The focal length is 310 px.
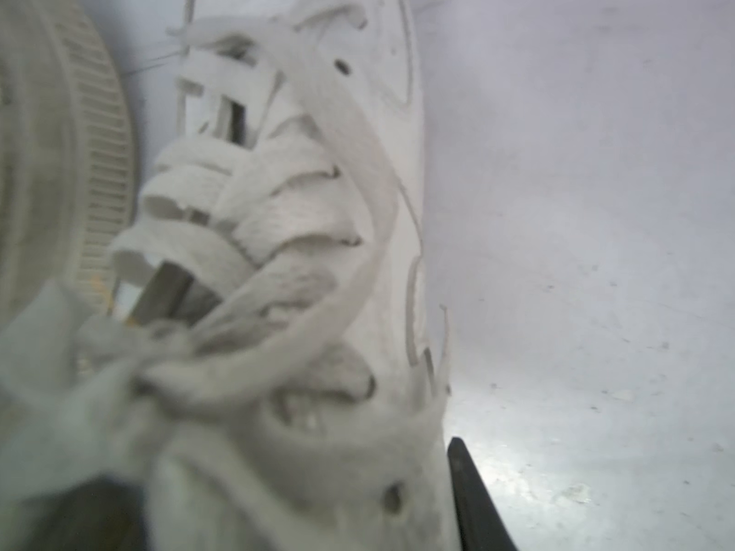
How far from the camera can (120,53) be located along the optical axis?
0.155 metres

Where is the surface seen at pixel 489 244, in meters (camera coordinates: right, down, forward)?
(0.055, -0.013, 0.133)

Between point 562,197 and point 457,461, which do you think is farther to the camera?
point 562,197

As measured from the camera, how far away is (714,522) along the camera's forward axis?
0.122 meters

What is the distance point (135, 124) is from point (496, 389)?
201 mm

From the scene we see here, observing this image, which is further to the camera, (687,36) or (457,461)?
(687,36)

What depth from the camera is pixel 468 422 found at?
0.139 metres

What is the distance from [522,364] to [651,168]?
0.098 m

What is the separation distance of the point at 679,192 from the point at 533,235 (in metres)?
0.065

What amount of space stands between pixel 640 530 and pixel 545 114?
0.601 feet

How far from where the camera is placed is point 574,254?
5.01 inches

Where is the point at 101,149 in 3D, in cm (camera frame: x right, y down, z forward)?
(-10.2, -4.6, 13.4)

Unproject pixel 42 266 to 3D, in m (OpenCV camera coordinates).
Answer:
(-0.119, -0.003, 0.131)

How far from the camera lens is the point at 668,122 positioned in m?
0.118

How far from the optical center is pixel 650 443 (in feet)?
0.412

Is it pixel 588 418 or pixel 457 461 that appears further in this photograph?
pixel 588 418

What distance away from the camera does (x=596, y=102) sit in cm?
12.3

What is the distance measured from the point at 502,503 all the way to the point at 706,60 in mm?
204

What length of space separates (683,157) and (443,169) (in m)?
0.103

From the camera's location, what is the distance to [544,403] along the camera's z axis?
133 millimetres

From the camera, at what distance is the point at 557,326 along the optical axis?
0.130 meters
